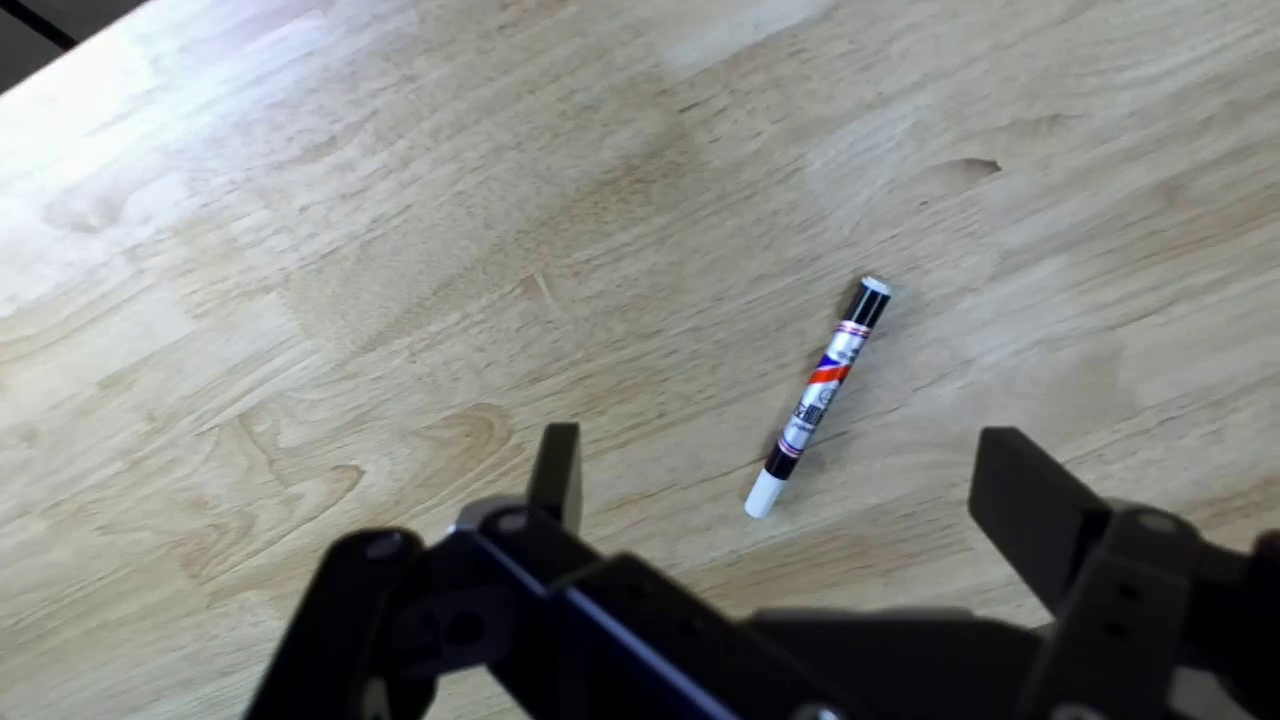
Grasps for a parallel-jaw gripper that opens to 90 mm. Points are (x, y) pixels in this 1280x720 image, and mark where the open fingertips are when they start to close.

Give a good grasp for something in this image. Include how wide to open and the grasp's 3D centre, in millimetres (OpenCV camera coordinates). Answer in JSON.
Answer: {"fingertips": [[778, 388], [840, 413]], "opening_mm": 36, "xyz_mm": [88, 20, 390]}

